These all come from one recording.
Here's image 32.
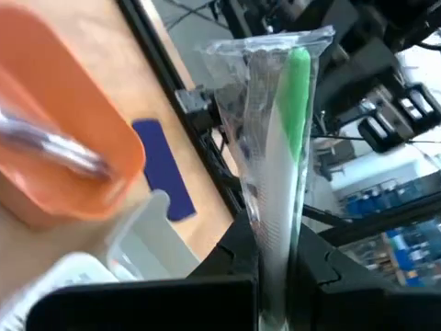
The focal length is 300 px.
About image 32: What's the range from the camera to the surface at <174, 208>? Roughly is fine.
52 centimetres

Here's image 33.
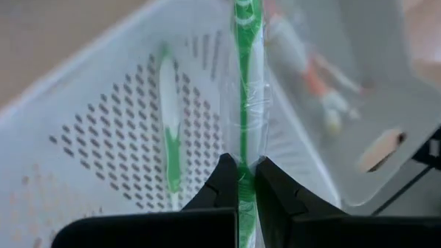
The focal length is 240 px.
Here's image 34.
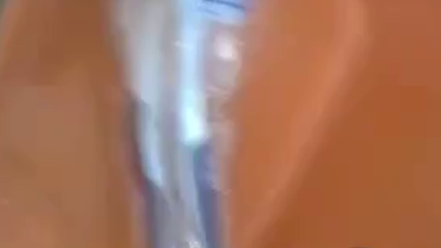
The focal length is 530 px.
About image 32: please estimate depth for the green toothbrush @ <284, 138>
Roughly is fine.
7 centimetres

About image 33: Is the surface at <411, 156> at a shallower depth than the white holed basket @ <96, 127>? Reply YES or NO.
NO

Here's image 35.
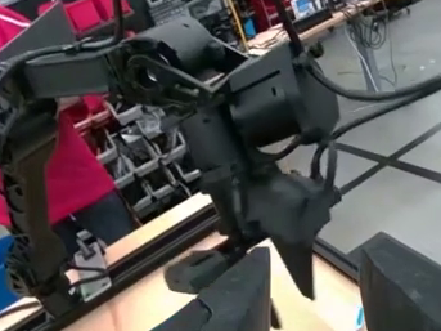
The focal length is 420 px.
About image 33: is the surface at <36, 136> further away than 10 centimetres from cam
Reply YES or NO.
YES

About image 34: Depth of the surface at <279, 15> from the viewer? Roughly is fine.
18 centimetres

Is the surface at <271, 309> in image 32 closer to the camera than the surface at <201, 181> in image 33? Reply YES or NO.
YES

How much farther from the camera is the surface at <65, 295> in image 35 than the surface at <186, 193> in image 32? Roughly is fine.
14 centimetres

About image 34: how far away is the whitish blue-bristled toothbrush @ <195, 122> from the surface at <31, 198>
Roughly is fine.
6 centimetres

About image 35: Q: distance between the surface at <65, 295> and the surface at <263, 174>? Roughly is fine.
50 centimetres

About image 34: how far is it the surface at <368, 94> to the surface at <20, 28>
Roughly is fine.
11 centimetres

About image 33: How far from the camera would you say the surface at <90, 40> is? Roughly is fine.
16 centimetres

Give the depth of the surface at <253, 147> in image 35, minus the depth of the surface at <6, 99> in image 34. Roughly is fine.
20 centimetres

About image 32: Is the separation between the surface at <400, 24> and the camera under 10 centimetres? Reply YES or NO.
NO

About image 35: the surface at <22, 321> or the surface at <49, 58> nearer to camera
the surface at <49, 58>

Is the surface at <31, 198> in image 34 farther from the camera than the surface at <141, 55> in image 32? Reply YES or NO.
NO

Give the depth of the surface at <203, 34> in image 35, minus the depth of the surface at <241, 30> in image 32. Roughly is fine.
-72 centimetres

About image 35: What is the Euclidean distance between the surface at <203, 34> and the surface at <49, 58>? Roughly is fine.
16 centimetres

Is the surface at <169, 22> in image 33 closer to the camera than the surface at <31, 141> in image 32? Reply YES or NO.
YES

